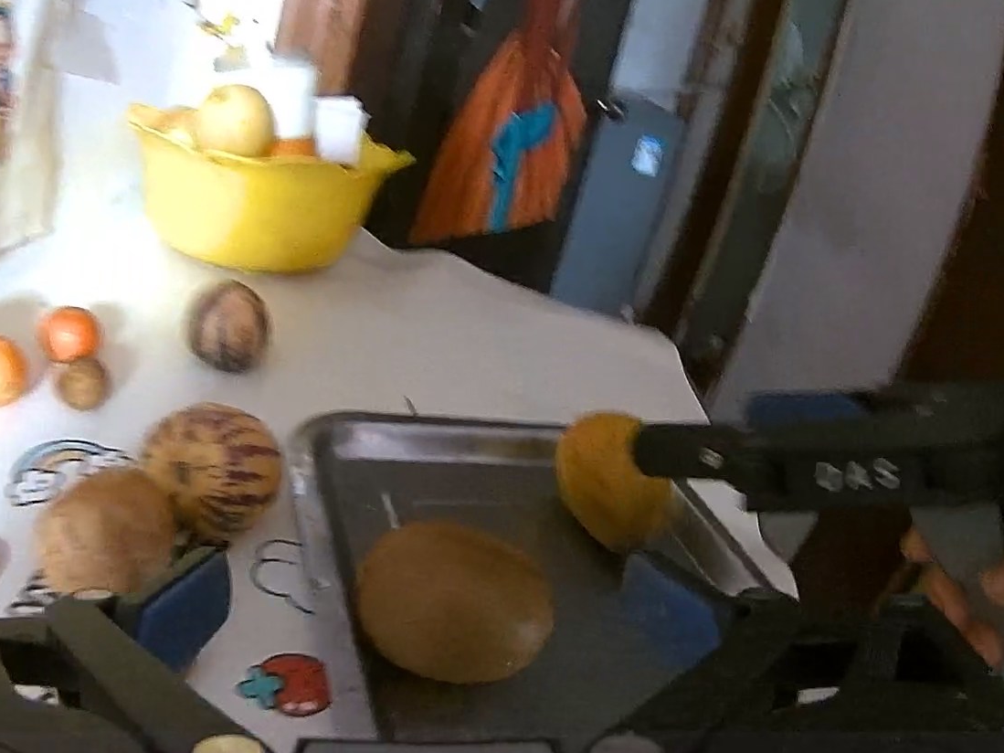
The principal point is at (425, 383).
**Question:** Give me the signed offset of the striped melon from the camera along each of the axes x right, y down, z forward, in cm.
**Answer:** (-7.3, 2.8, 22.1)

